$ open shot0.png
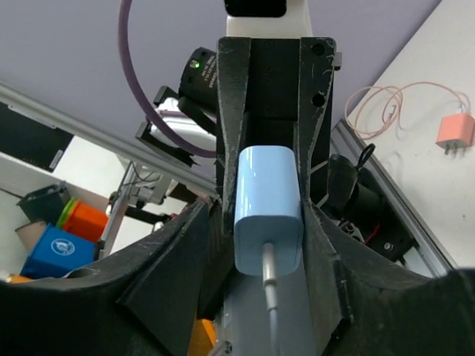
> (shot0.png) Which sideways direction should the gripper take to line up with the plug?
right
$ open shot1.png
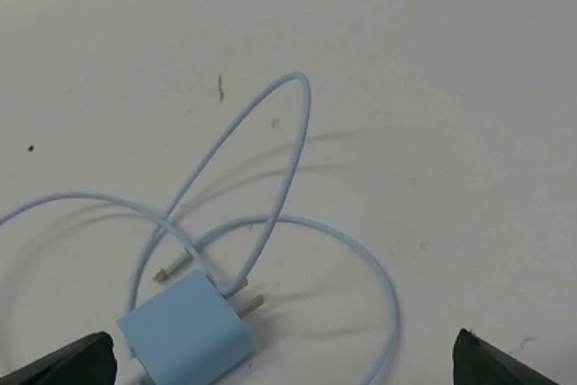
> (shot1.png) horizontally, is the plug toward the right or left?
left
